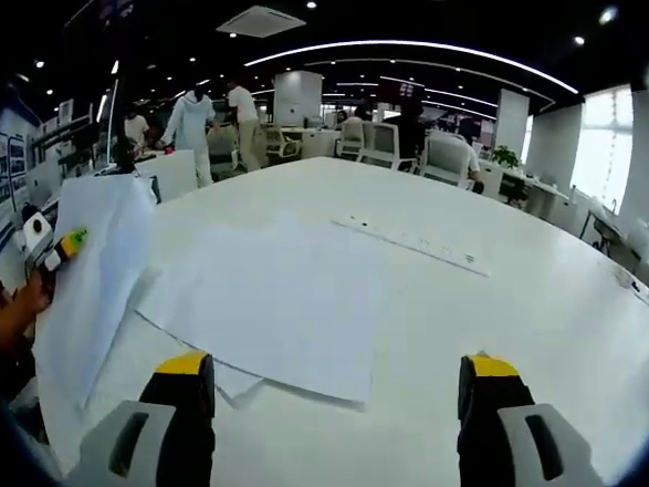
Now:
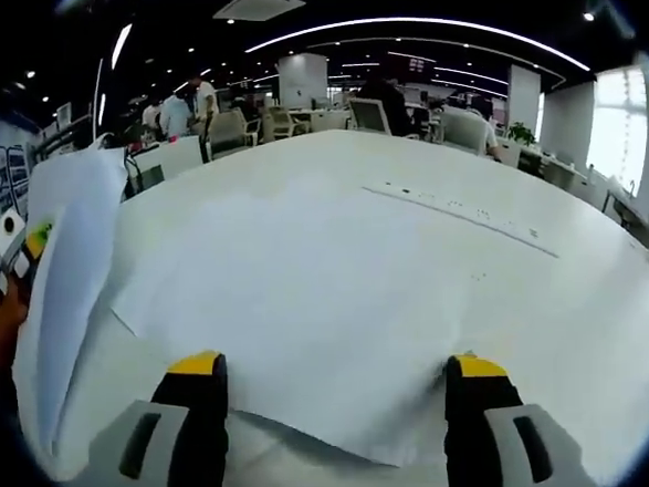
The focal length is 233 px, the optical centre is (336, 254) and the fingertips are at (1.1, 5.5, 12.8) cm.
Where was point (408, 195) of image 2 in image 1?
[380, 232]
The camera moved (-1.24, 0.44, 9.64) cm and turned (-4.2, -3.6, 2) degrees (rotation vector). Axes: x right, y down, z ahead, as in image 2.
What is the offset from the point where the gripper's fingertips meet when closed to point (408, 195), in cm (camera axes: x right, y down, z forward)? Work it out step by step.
Match in image 1: (380, 232)
Lens distortion: too large to triangulate
Estimated depth ≈ 30.4 cm
Right of the camera ≈ 9.9 cm
Down from the camera ≈ -8.2 cm
From the fingertips = (right, down, depth) − fingertips = (9.9, -8.2, 30.4) − (1.1, 5.5, 12.8) = (8.8, -13.7, 17.6) cm
Between the fingers? no
